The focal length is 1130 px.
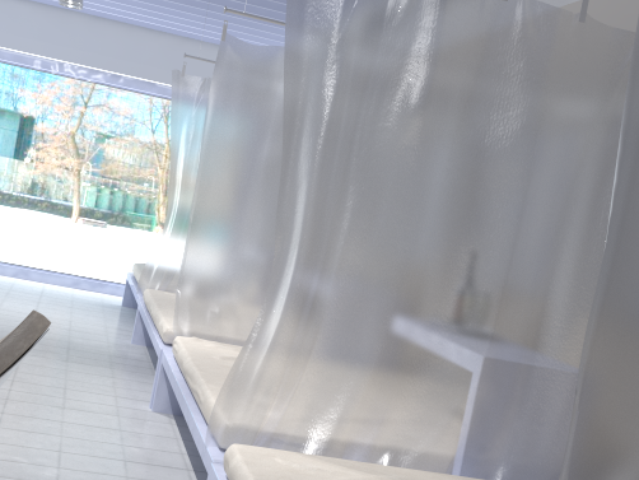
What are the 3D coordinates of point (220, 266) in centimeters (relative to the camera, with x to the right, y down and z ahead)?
(-48, 13, 557)

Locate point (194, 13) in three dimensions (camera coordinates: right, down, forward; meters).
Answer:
(-0.98, -1.78, 9.00)

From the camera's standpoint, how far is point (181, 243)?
25.3 feet

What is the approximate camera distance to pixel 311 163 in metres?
3.34

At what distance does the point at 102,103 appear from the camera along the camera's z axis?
12038 mm

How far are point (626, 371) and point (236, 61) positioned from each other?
4462mm

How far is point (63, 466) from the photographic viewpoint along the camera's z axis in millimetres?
4133

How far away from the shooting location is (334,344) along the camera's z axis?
11.3 ft

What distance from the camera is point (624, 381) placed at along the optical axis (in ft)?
3.99

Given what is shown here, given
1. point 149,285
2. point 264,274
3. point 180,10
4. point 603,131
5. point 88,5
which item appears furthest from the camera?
point 88,5

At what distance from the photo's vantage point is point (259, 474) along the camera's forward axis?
2.89 meters

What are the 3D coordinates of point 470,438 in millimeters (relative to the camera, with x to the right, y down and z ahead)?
(472, 622, 3500)

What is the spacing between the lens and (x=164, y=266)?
7.67 meters

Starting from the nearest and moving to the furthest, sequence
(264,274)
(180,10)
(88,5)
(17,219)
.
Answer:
(264,274), (180,10), (88,5), (17,219)

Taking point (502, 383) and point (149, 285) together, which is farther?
point (149, 285)

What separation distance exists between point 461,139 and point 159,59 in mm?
7270

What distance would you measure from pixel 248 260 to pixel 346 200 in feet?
7.21

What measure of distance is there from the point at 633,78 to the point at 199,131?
6631mm

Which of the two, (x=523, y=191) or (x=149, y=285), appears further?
(x=149, y=285)

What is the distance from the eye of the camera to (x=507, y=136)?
3465 millimetres

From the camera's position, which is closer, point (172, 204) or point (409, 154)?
point (409, 154)

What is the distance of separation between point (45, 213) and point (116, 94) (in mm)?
1456

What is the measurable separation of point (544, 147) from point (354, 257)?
68 cm
